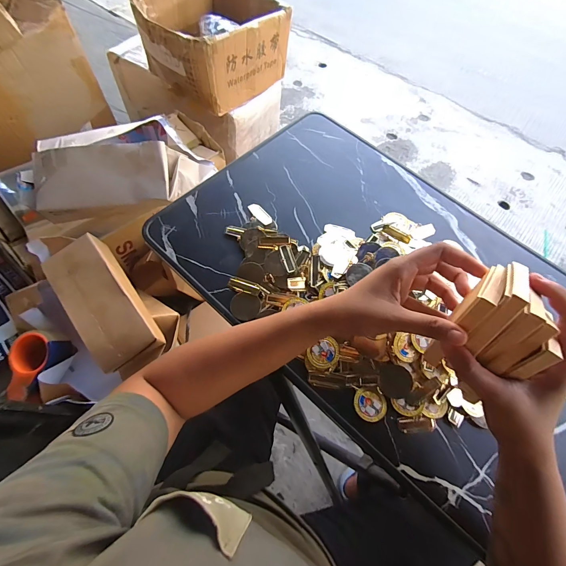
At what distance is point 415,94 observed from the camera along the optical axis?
1973mm

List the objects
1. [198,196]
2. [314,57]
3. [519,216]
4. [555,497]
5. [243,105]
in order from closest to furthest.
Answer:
[555,497] < [198,196] < [243,105] < [519,216] < [314,57]

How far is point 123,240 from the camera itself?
80.7 cm

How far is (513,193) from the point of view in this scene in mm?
1594

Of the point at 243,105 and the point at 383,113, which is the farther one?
the point at 383,113

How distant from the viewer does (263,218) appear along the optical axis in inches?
17.71

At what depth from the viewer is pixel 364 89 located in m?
1.959

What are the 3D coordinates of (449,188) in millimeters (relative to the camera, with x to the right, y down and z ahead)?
(850, -483, 1596)

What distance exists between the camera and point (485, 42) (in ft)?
6.601

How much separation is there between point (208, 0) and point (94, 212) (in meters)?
0.878

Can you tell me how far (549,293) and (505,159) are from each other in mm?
1872

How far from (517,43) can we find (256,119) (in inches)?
78.68

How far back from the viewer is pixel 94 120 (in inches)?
41.97

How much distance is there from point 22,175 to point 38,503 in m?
0.783

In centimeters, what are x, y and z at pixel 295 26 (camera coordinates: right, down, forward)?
(8.6, -182.7, 222.7)

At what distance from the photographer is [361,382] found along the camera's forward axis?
36.1 centimetres

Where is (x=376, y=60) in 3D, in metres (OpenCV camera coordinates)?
(0.615, -1.467, 2.067)

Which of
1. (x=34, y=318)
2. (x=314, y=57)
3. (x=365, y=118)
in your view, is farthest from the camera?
(x=314, y=57)

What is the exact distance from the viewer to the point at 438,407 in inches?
14.03

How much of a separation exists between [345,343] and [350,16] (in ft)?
8.946

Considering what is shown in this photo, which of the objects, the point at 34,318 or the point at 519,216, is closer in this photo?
the point at 34,318

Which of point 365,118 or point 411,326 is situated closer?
point 411,326

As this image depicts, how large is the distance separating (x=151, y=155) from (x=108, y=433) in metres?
0.593
